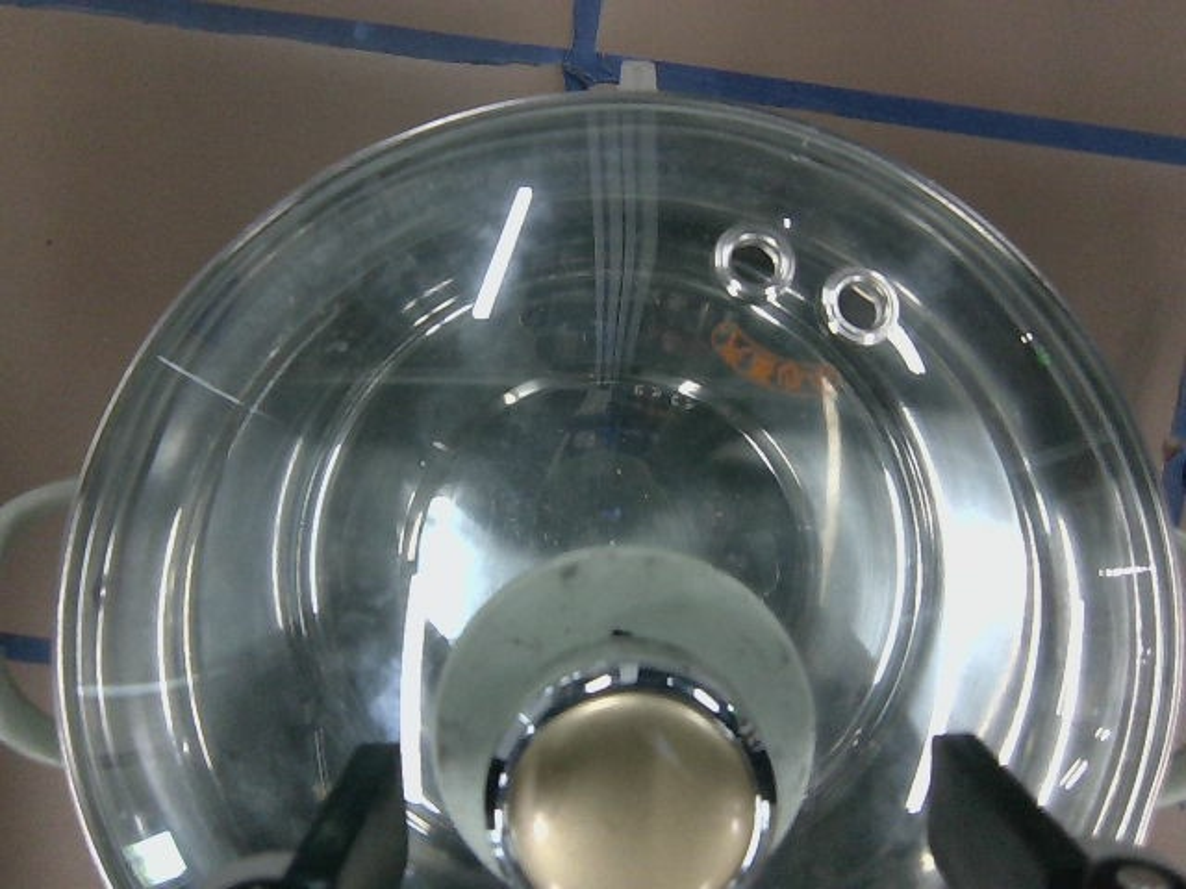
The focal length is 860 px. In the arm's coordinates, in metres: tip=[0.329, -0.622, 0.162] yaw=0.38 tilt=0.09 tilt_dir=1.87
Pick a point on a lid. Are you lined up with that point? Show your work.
Lid: pixel (966, 541)
Going straight down, the gripper lands at: (660, 754)
Gap right in the image ≈ 0.088 m
Gap up in the image ≈ 0.028 m
Image right, in the arm's axes = (cos(yaw), sin(yaw)) = (cos(0.38), sin(0.38)) = (0.929, 0.371)
Image up, in the arm's axes = (-sin(yaw), cos(yaw)) = (-0.371, 0.929)
Move = gap right * image right + gap up * image up = 0.088 * (0.929, 0.371) + 0.028 * (-0.371, 0.929) = (0.071, 0.059) m
New position = tip + move = (0.329, -0.622) + (0.071, 0.059) = (0.400, -0.563) m
Distance to move = sqrt(0.071^2 + 0.059^2) = 0.092 m
Lined up (within 0.02 m)? 0.092 >= 0.02, so no
